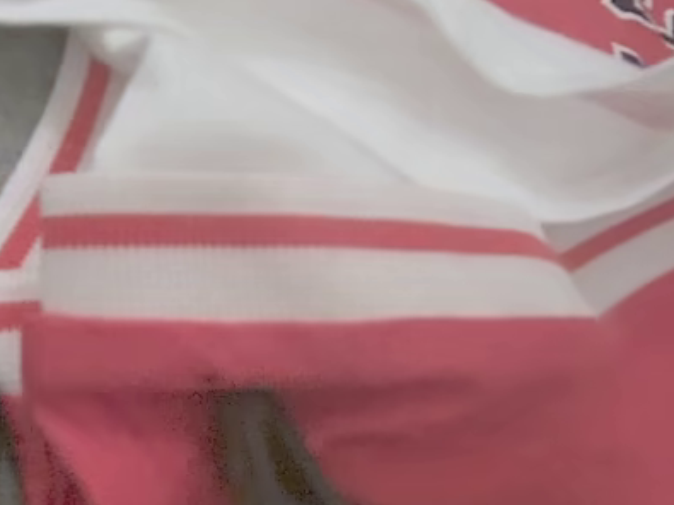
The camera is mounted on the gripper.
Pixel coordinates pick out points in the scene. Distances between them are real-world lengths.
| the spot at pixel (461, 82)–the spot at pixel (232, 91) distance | 5 cm |
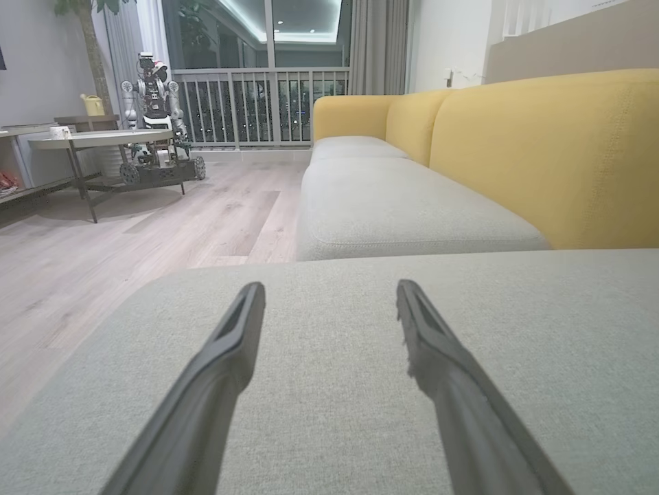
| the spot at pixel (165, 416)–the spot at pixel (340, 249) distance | 65 cm |
